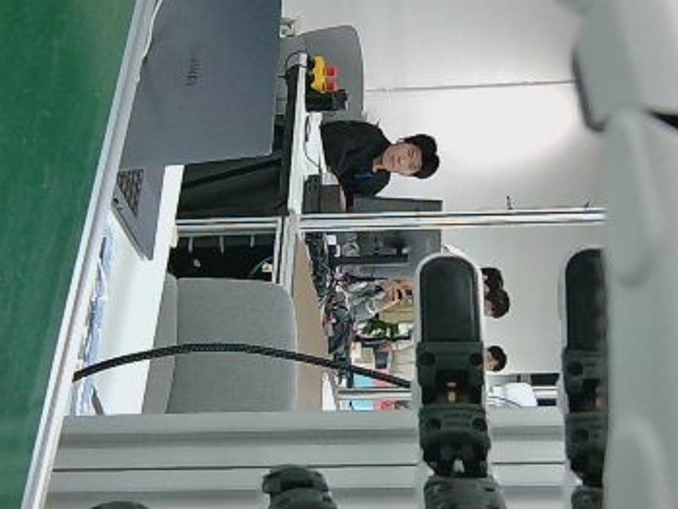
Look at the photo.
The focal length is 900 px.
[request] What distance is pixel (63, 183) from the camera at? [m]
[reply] Roughly 0.349 metres
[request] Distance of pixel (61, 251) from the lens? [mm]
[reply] Roughly 343 millimetres
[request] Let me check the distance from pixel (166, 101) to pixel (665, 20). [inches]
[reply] Roughly 43.4 inches
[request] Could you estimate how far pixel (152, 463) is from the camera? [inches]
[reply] Roughly 17.6 inches
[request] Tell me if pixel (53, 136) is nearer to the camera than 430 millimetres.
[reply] Yes
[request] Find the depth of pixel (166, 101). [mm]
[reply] Roughly 1142 millimetres
